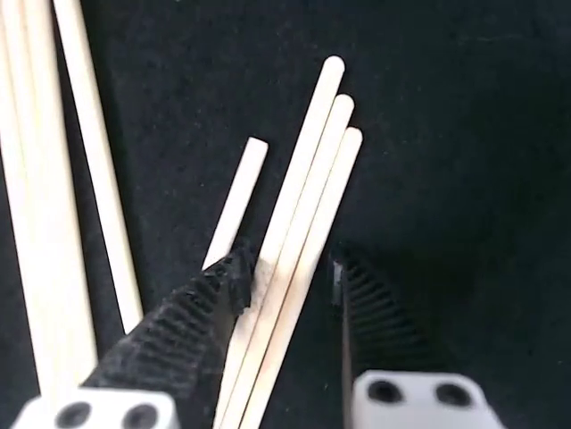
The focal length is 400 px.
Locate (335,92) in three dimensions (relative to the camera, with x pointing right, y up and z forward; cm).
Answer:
(1.5, 3.3, 11.3)

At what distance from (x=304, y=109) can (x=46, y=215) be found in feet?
0.254

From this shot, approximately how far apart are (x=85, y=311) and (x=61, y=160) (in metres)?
0.044

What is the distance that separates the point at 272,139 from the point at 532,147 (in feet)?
0.248

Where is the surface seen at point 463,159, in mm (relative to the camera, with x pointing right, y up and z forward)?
(53, 14, 118)

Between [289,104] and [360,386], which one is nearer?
[360,386]

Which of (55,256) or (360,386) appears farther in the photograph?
(55,256)

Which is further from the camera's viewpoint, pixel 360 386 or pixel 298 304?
pixel 298 304

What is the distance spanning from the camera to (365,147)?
0.116 m

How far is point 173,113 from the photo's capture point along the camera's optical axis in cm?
11.3

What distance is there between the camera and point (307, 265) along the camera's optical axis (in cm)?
12.0

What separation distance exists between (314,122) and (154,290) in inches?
2.67

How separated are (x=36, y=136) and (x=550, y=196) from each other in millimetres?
148

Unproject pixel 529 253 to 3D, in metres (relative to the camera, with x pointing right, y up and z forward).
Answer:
(0.076, -0.013, 0.124)

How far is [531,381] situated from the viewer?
0.131 m

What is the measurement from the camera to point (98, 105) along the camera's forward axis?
0.363 feet

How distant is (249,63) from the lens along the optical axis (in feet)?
0.365

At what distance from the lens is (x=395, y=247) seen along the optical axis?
12.2cm

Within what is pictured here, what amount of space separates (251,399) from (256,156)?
7.6 cm

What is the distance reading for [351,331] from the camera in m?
0.092

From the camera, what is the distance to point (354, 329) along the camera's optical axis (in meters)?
0.092
